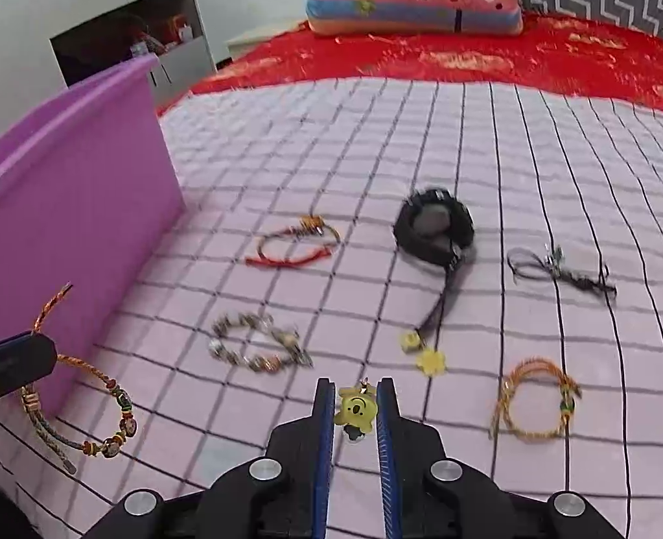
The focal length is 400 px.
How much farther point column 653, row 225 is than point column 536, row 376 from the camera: 85 millimetres.
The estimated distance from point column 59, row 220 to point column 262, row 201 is 219 millimetres.
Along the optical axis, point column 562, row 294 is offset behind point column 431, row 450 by 199 millimetres.
